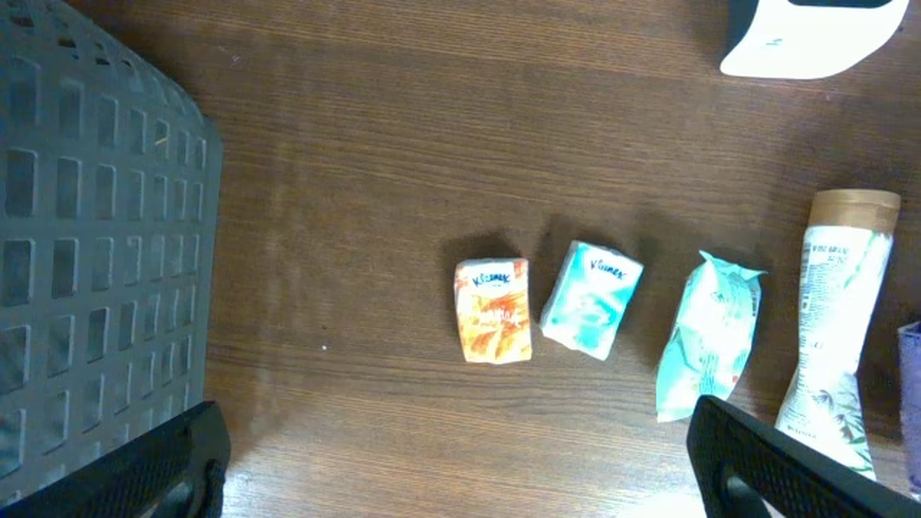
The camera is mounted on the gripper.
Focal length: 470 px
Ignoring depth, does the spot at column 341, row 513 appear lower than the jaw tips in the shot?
Yes
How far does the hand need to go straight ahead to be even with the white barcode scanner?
Approx. 0.264m
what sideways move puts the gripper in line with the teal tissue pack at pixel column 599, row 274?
Right: 0.099m
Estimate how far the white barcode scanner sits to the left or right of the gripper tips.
Right: 0.218m
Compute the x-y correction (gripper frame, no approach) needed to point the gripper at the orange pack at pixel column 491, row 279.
Right: 0.021m; down: 0.093m
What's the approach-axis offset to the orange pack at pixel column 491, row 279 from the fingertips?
Approx. 0.233m
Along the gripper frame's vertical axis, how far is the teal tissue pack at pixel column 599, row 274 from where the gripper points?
Down: 0.086m
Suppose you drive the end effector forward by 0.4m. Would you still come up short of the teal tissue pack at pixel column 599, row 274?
No
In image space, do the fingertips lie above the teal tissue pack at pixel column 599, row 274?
No
